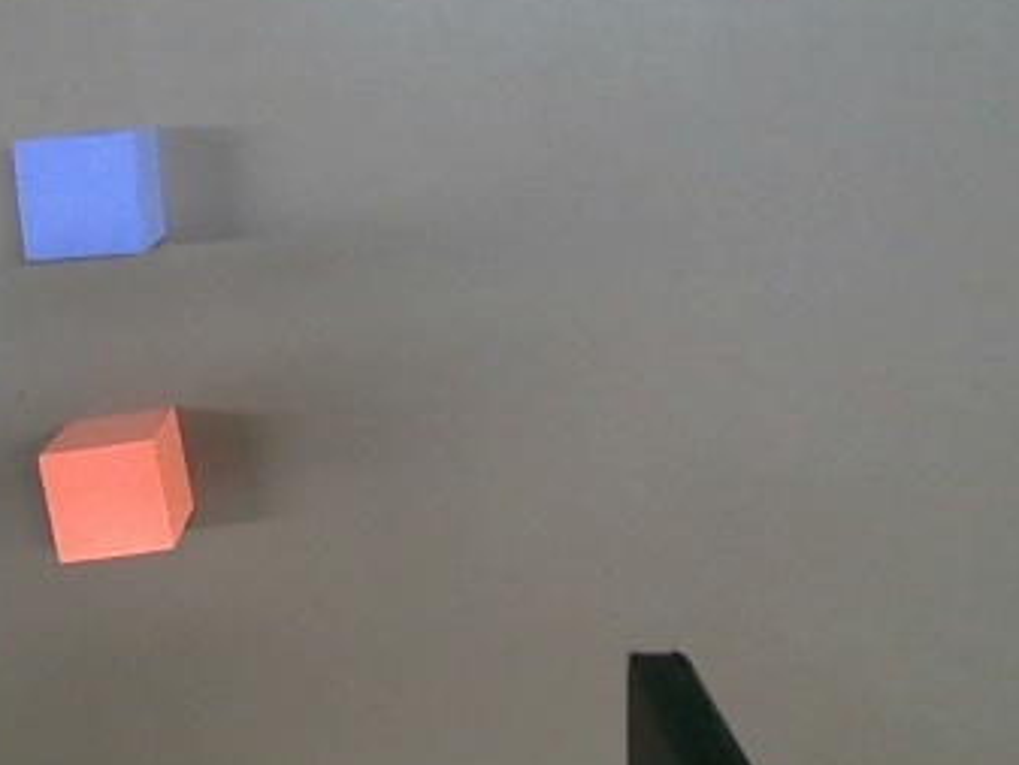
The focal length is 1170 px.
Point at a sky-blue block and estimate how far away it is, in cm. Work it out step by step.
Pixel: (89, 185)
Edge pixels: (20, 202), (162, 190)
Apparent size = √((162 − 20)² + (202 − 190)²) = 143 px
Actual size ≈ 7.0 cm
Distance from the camera = focal length × actual size / apparent size = 1170 × 7.0 / 143 = 57.3 cm
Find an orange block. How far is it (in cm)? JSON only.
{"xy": [116, 473], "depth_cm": 60.2}
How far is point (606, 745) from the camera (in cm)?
68.7
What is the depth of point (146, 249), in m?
0.58
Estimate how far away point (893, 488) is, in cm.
65.5
